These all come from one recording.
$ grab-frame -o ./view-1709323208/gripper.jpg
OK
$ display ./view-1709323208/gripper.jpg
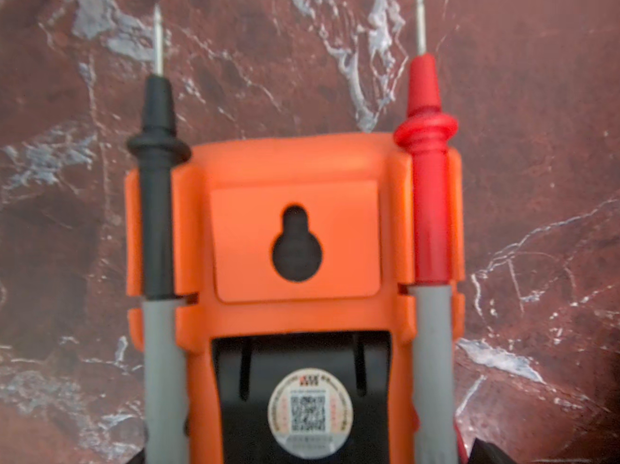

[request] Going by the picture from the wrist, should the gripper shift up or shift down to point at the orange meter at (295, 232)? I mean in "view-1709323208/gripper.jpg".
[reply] Up.
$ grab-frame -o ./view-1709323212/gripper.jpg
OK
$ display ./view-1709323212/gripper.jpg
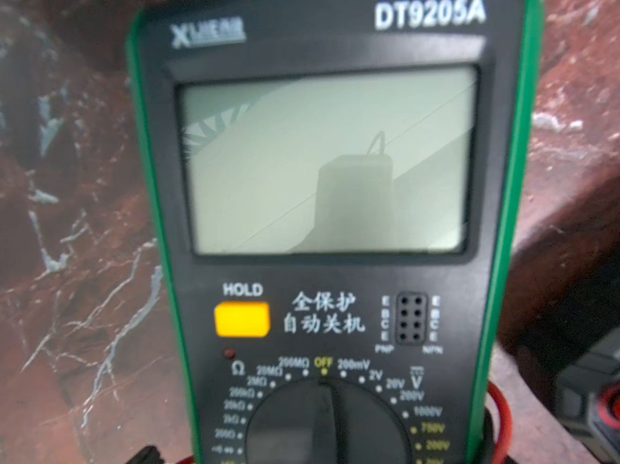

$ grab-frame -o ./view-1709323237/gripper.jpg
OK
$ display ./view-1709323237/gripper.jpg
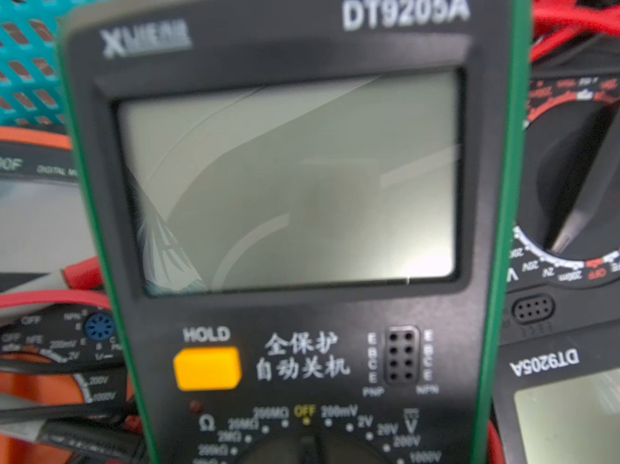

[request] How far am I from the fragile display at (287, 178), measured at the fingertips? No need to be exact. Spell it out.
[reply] Eight centimetres.
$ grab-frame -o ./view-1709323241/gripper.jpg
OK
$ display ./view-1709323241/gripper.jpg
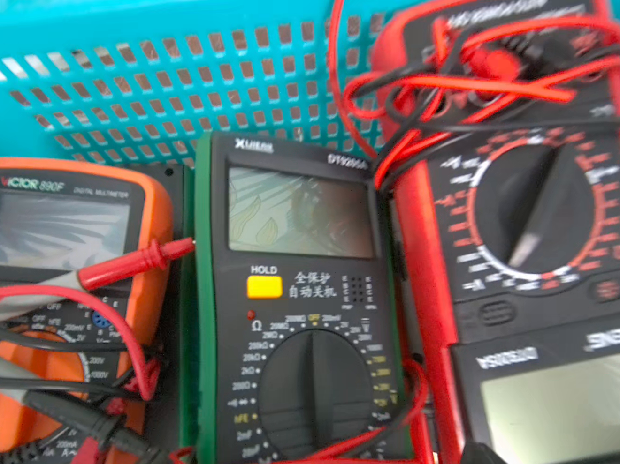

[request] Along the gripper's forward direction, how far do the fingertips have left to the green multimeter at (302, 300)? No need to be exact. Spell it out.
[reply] Four centimetres.
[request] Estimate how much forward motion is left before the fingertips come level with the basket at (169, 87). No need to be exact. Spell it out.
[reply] Twelve centimetres.
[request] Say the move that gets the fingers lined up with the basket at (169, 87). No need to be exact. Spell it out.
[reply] Left by eight centimetres / up by ten centimetres.
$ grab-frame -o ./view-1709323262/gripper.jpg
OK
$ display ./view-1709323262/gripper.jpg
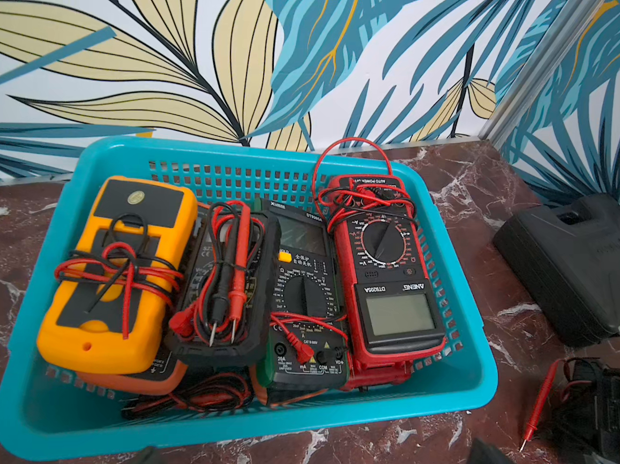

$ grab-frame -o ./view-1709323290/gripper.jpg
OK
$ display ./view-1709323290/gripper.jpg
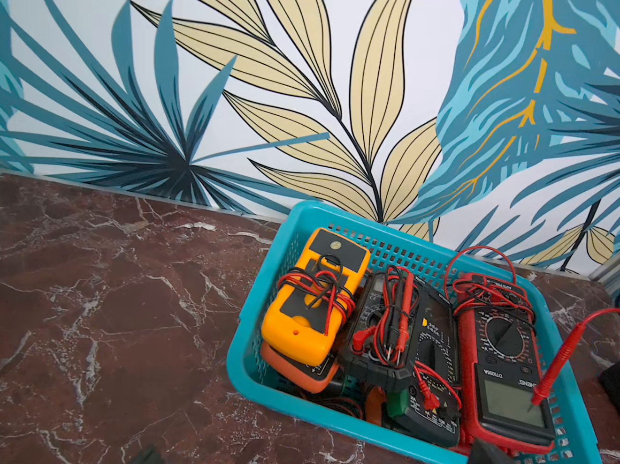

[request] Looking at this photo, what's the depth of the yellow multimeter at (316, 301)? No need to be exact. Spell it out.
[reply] Twenty-nine centimetres.
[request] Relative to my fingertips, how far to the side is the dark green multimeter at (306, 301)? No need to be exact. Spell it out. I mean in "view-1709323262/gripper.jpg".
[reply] Left by one centimetre.
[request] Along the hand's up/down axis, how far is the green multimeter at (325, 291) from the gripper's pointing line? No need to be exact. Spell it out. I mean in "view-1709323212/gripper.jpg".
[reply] Up by five centimetres.
